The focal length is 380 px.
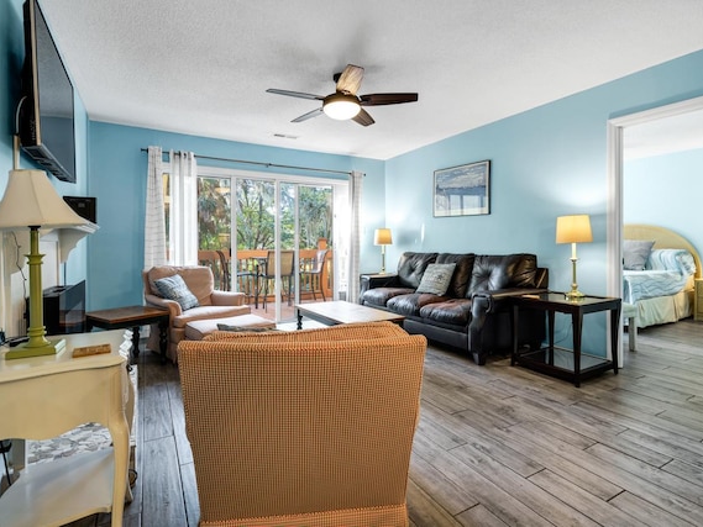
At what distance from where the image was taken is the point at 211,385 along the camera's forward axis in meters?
1.05

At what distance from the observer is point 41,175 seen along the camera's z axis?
1373 millimetres

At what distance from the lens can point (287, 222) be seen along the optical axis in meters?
5.60

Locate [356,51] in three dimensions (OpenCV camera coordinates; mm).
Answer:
(37, -1533, 2759)

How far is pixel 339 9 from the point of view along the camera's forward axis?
7.49ft

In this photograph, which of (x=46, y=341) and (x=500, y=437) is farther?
(x=500, y=437)

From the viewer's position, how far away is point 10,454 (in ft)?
5.39

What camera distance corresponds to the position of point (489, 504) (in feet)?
5.36

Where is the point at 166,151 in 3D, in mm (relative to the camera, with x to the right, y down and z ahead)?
(-2251, -1368, 4679)

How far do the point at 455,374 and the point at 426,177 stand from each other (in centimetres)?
313

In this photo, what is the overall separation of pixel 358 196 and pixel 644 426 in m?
4.49

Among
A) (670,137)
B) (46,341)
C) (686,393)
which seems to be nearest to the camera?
(46,341)

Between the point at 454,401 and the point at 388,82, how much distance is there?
264 cm

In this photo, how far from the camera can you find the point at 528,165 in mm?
4056

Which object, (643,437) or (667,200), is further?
(667,200)

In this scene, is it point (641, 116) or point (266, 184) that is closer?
point (641, 116)

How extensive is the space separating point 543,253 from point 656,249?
3.25 metres

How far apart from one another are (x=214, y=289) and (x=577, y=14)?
438 centimetres

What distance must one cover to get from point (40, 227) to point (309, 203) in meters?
4.53

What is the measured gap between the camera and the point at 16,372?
1.14 meters

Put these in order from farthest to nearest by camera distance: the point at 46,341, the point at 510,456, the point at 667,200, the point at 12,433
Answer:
the point at 667,200 → the point at 510,456 → the point at 46,341 → the point at 12,433

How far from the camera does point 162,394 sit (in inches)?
114

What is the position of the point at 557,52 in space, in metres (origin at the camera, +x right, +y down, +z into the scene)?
(1.51, -1.54, 2.78)
